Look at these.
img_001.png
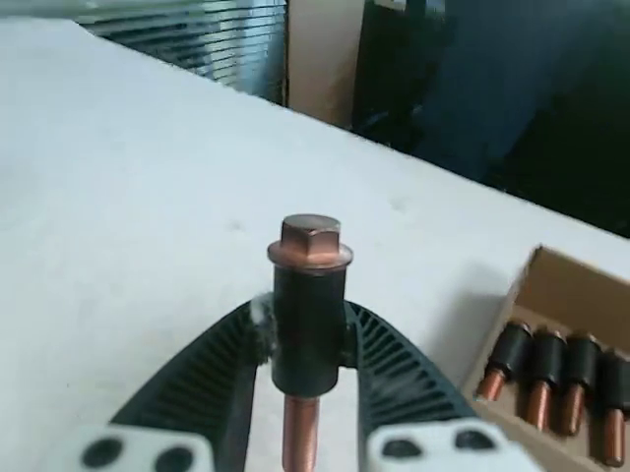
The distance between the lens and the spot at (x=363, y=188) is 15.0in.
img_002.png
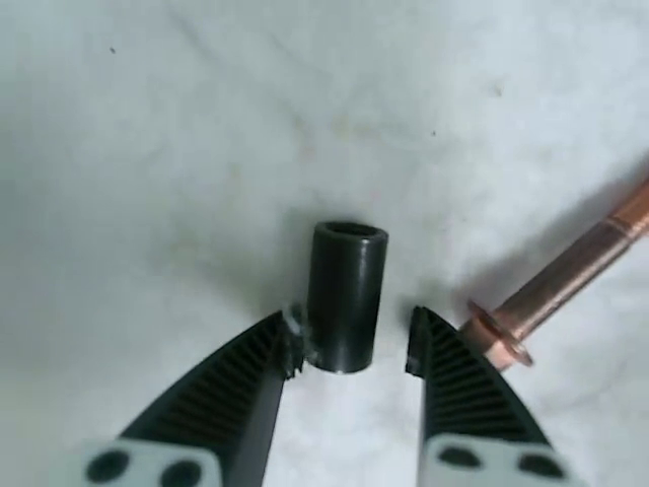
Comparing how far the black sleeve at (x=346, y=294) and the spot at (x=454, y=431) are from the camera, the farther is the black sleeve at (x=346, y=294).
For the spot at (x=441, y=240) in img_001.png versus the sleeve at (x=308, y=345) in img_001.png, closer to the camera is the sleeve at (x=308, y=345) in img_001.png.
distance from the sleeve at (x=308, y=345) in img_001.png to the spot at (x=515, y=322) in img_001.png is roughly 7.1in
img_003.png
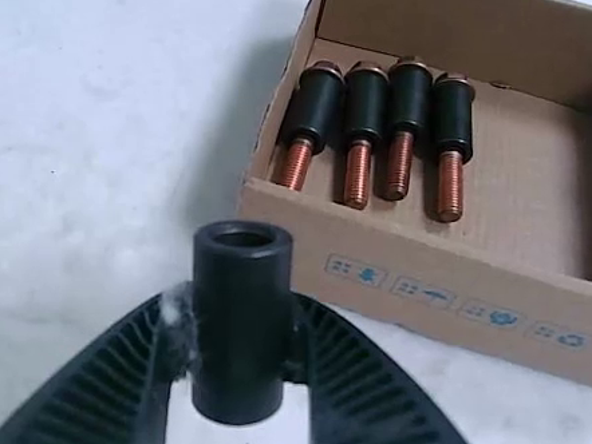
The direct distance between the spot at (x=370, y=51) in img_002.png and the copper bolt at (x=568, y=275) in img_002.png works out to 2.7in.
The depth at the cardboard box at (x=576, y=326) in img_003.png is 7.1in.
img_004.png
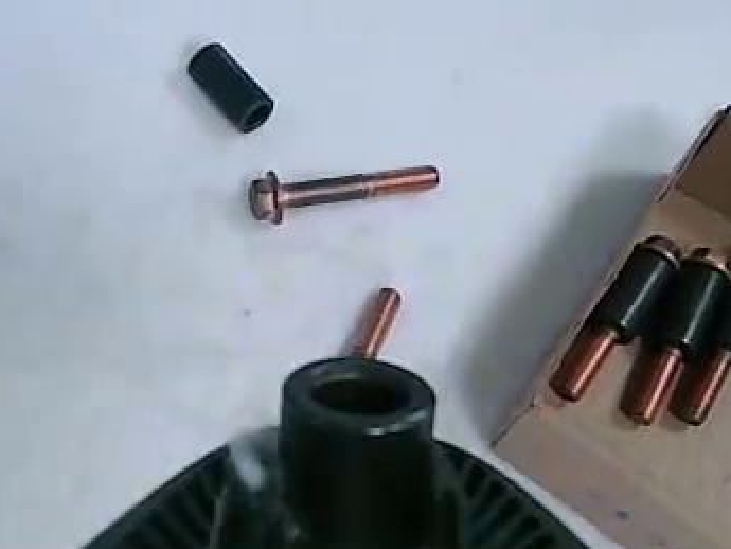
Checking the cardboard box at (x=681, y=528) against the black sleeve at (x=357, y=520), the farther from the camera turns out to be the cardboard box.
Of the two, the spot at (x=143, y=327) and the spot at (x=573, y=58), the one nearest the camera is the spot at (x=143, y=327).
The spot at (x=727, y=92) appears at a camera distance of 15.4in.
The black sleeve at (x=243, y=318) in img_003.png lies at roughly 4.7in from the camera.
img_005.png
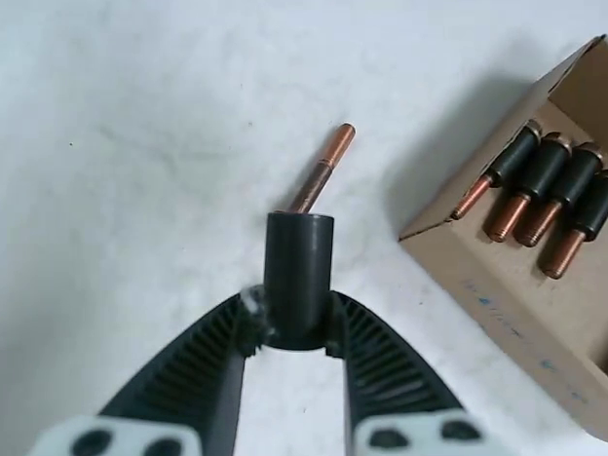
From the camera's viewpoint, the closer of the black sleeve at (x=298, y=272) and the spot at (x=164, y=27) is the black sleeve at (x=298, y=272).
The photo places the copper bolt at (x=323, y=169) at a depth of 8.8in.
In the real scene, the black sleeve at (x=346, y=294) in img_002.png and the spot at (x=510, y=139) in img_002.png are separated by 2.1in, point to point.
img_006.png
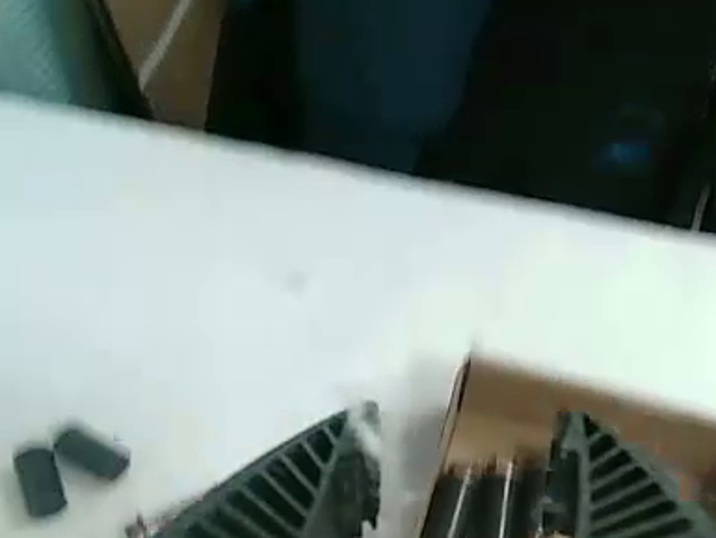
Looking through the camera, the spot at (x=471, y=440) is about 15.5in away.
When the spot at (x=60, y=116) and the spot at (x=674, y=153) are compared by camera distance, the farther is the spot at (x=674, y=153).
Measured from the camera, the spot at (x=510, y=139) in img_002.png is 4.3in away.
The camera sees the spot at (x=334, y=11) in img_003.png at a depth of 10.5in.
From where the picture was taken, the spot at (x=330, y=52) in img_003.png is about 10.7in away.
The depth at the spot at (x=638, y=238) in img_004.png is 14.2in.
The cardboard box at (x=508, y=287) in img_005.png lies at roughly 7.2in from the camera.
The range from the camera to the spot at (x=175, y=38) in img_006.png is 55.2in.
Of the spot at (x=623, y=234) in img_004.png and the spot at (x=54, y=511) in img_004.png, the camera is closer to the spot at (x=54, y=511) in img_004.png.
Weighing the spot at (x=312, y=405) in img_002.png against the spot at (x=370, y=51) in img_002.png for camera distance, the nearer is the spot at (x=370, y=51) in img_002.png.
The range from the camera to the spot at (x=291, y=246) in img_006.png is 18.4in.
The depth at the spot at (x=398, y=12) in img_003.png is 10.3in.
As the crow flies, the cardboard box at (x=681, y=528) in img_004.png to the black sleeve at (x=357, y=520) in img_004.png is 7.8in.
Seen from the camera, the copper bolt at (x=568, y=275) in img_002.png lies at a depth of 4.3in.
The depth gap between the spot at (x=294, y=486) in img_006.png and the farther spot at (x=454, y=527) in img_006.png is 9.7in.
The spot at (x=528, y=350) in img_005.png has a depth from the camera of 8.1in.
